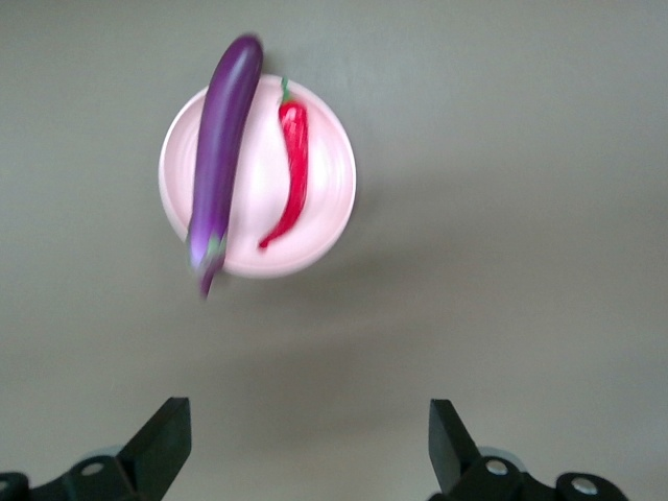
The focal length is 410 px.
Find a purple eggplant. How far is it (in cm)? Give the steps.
Location: (235, 78)
Edges: (196, 272), (242, 36)
Span in pixels = sqrt((242 - 196)**2 + (272 - 36)**2) = 240 px
Physical span ~ 22.2 cm
Distance = focal length * physical span / span in pixels = 410 * 22.2 / 240 = 37.9 cm
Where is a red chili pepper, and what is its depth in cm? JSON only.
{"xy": [293, 117], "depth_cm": 39.5}
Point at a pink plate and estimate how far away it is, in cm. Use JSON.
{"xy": [263, 176], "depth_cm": 42.3}
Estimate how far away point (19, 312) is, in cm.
45.8
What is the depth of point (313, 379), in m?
0.50
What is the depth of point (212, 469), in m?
0.53
